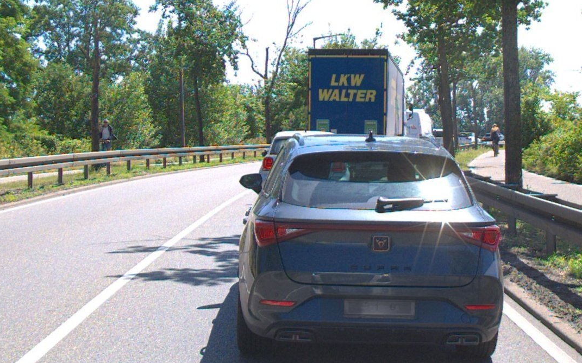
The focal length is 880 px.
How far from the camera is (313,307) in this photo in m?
4.86

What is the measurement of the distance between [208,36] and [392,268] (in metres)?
33.1

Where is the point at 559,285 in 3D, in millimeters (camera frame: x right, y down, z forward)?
(2398, 878, 7859)

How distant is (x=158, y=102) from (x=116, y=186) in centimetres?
2990

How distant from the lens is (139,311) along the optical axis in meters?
7.32

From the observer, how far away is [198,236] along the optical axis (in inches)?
482

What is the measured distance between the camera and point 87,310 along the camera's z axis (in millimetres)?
7355

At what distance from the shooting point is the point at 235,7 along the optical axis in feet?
130

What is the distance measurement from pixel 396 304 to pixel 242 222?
9565 mm

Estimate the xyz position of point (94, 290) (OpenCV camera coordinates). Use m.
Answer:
(-1.84, 0.97, 8.31)

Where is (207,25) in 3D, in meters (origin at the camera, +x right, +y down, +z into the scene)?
(-3.63, -6.47, 37.94)

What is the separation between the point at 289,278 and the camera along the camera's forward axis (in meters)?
5.12

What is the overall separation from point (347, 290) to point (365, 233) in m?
0.32

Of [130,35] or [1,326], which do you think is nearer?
[1,326]

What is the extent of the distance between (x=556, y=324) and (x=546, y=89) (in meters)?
35.9

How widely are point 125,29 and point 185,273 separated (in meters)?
55.9

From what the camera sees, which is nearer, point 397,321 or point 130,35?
point 397,321

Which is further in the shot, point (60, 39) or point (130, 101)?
point (60, 39)

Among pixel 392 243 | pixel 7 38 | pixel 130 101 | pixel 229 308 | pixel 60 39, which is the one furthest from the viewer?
pixel 60 39

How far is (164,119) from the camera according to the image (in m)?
55.1

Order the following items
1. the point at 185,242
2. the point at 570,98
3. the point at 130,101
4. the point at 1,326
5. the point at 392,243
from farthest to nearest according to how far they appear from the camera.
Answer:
the point at 130,101 → the point at 570,98 → the point at 185,242 → the point at 1,326 → the point at 392,243

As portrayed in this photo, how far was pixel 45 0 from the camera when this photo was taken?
64.7 metres

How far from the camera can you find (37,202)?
17.5 metres
